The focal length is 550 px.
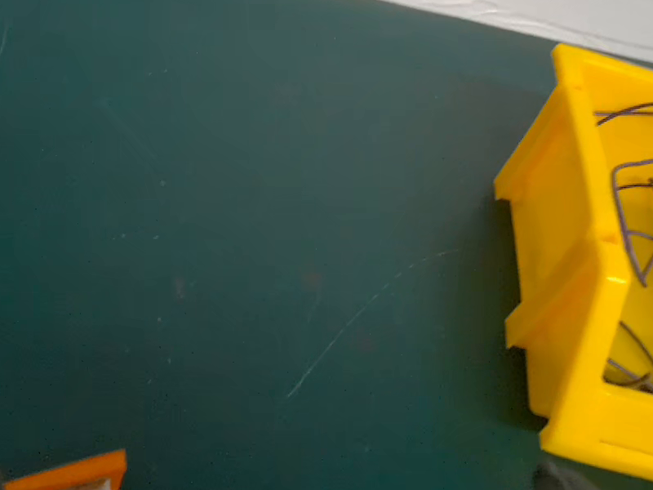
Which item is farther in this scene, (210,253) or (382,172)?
(382,172)

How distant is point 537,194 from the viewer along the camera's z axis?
11.14 inches

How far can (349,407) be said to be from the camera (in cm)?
23.4

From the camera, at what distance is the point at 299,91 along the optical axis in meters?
0.343

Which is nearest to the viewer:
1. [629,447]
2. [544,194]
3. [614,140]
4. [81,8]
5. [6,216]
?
[629,447]

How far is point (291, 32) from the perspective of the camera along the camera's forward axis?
14.90 inches

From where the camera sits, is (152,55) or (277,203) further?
(152,55)

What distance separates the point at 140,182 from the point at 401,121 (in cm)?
16.7

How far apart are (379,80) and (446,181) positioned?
0.087 m

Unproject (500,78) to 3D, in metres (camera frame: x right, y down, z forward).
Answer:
(0.123, -0.114, 0.403)

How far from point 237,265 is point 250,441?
75mm

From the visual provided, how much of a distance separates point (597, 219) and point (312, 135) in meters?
0.160

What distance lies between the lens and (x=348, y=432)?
22.8cm

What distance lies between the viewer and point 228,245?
263mm

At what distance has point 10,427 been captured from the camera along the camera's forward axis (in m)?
0.194

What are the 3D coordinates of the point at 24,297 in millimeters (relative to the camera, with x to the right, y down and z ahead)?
(-128, 20, 222)

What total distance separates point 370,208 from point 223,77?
123 millimetres

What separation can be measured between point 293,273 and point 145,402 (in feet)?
0.284

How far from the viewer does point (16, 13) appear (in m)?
0.320

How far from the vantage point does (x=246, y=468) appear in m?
0.210

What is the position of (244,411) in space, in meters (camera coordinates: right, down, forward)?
(-0.034, 0.060, 0.221)

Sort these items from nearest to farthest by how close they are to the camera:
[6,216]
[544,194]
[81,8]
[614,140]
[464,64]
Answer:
[6,216]
[544,194]
[614,140]
[81,8]
[464,64]

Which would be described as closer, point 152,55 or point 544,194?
point 544,194
